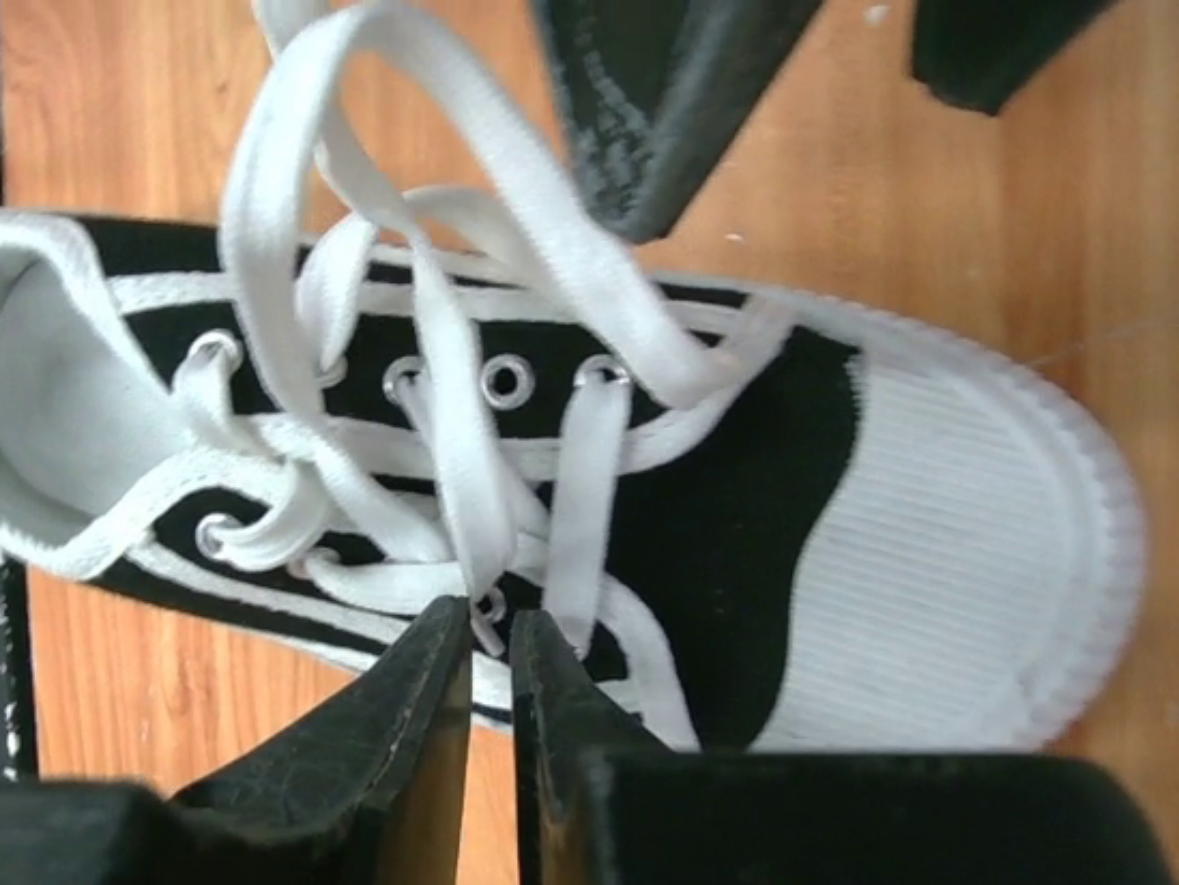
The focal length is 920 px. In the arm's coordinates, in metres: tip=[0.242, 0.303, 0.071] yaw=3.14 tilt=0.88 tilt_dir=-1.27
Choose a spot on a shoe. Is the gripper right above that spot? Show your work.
Shoe: pixel (290, 439)
Where the gripper would land: (591, 578)
Offset right in the picture ≈ -0.023 m
Offset up in the picture ≈ 0.029 m
Picture right, in the arm's axes = (cos(yaw), sin(yaw)) = (cos(3.14), sin(3.14)) = (-1.000, 0.002)
Picture up, in the arm's axes = (-sin(yaw), cos(yaw)) = (-0.002, -1.000)
Move = offset right × picture right + offset up × picture up = -0.023 × (-1.000, 0.002) + 0.029 × (-0.002, -1.000) = (0.023, -0.029) m
New position = tip + move = (0.242, 0.303) + (0.023, -0.029) = (0.265, 0.274) m
Distance to move = √(0.023² + (-0.029)²) = 0.037 m
Lined up (within 0.02 m)? 0.037 ≥ 0.02, so no
